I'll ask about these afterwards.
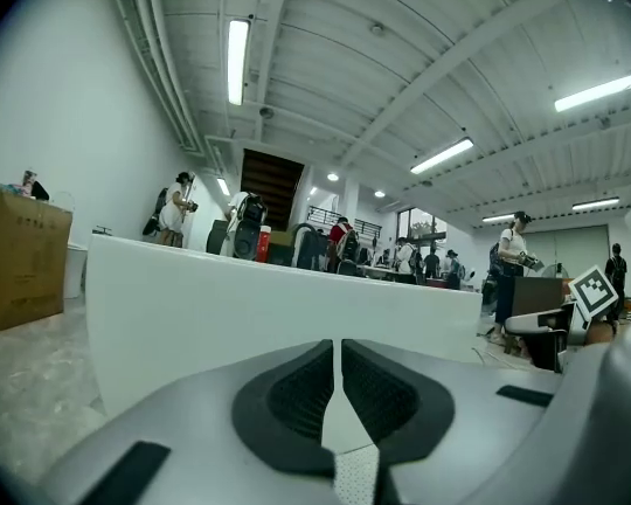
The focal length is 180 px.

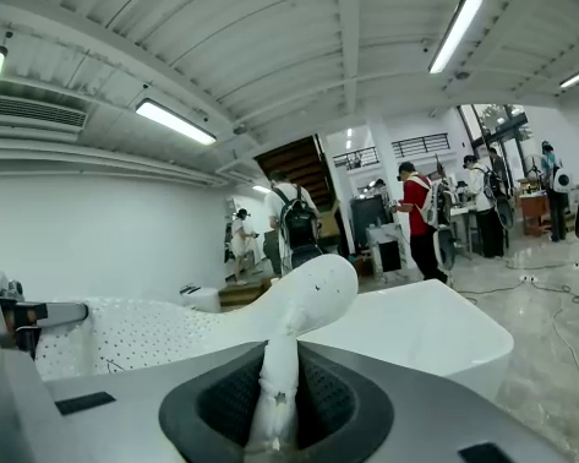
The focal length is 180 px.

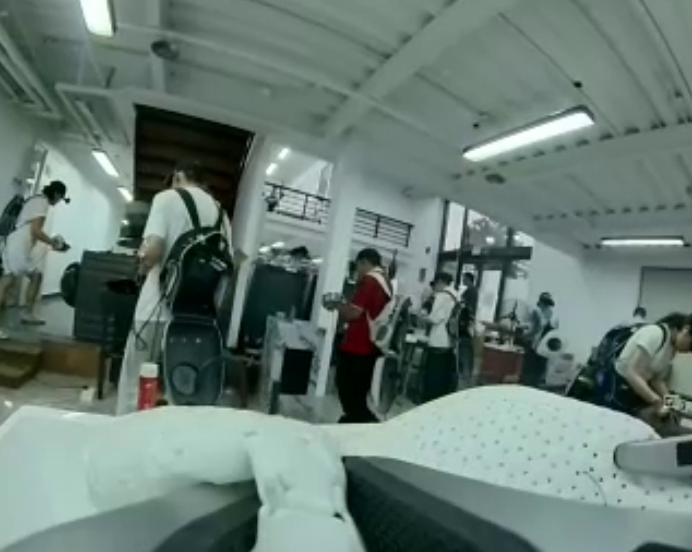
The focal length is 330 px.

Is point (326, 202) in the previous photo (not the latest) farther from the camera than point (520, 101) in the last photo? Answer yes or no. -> yes
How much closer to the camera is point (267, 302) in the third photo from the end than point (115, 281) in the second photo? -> 1.43 m
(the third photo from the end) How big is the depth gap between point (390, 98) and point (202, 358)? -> about 1.48 m
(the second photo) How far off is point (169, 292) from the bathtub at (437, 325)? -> about 3.18 m
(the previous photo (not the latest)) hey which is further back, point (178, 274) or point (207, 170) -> point (207, 170)
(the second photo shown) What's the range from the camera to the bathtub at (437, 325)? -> about 0.59 m
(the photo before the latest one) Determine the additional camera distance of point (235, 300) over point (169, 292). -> about 0.66 m
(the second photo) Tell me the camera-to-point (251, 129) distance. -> about 2.91 m
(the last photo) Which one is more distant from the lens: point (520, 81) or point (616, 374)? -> point (520, 81)
